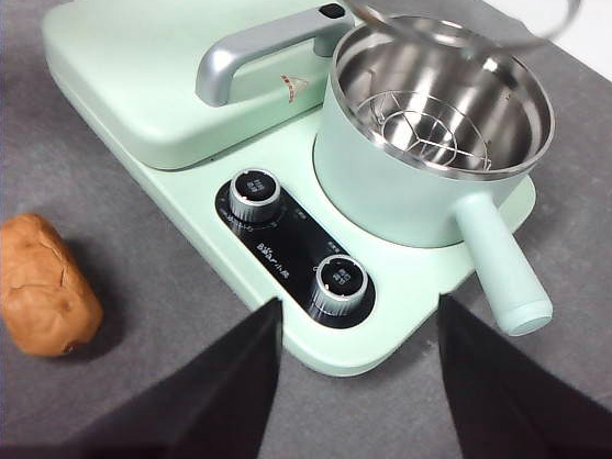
How far left/right, up/down and in/out from the fingertips is the chrome handle at (324, 24)? A rough figure will do.
=> It's 3 centimetres to the left, 6 centimetres up and 29 centimetres forward.
The potato at (51, 310) is how far from the camera? A rough figure will do.
=> 29 centimetres.
How should I move, left or right, to get my gripper in line with the potato at (51, 310)?
=> Left, I think.
